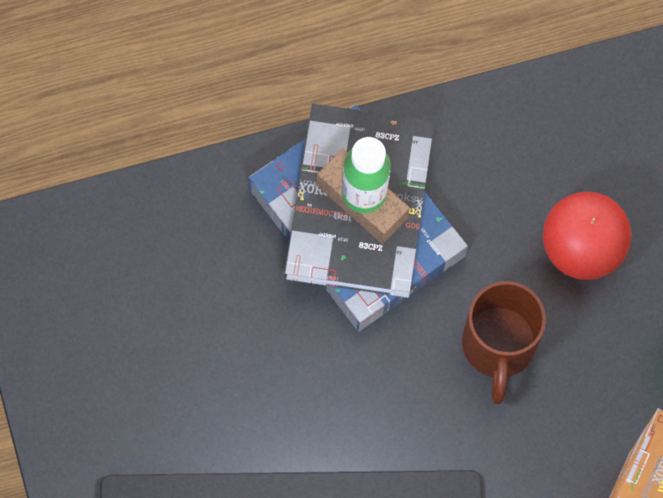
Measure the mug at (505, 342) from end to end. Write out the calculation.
Real size ≈ 7.1 cm
Opposite edges: (465, 326), (534, 354)
Apparent size = sqrt((534 - 465)^2 + (354 - 326)^2) = 74 px
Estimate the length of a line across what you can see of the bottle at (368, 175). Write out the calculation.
Real size ≈ 4.2 cm
Opposite edges: (343, 173), (389, 177)
Apparent size = sqrt((389 - 343)^2 + (177 - 173)^2) = 46 px
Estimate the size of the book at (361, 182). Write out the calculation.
Real size ≈ 17.7 cm
Opposite edges: (346, 288), (372, 112)
Apparent size = sqrt((372 - 346)^2 + (288 - 112)^2) = 178 px
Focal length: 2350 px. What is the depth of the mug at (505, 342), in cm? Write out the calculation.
Depth = focal length * real size / apparent size = 2350 * 7.1 / 74 = 225.5 cm
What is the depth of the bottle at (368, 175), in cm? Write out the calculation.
Depth = focal length * real size / apparent size = 2350 * 4.2 / 46 = 214.6 cm
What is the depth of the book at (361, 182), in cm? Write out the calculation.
Depth = focal length * real size / apparent size = 2350 * 17.7 / 178 = 233.7 cm
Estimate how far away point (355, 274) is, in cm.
222.2
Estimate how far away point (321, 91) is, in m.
3.308
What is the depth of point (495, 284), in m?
2.193
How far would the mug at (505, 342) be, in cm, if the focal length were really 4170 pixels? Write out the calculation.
Depth = focal length * real size / apparent size = 4170 * 7.1 / 74 = 400.1 cm
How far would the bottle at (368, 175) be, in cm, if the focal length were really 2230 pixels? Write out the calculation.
Depth = focal length * real size / apparent size = 2230 * 4.2 / 46 = 203.6 cm
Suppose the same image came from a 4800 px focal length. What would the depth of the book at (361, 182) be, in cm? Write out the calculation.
Depth = focal length * real size / apparent size = 4800 * 17.7 / 178 = 477.3 cm
